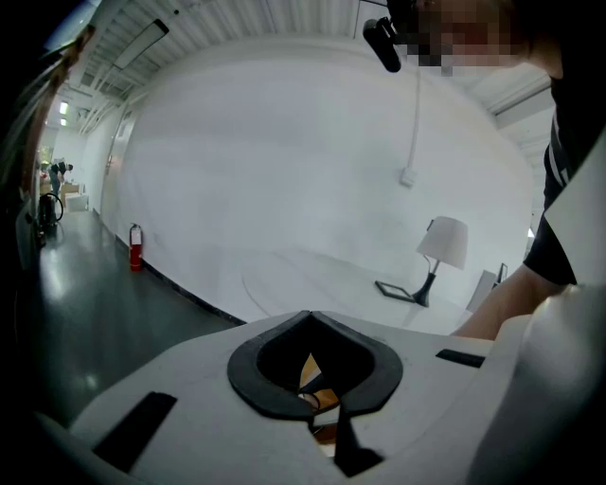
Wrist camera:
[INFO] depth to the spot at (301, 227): 0.801 meters
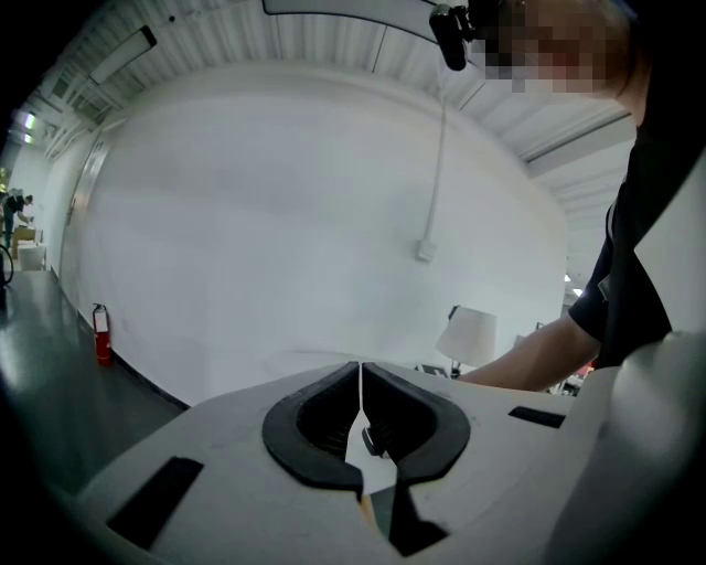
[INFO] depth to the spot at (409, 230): 0.780 meters
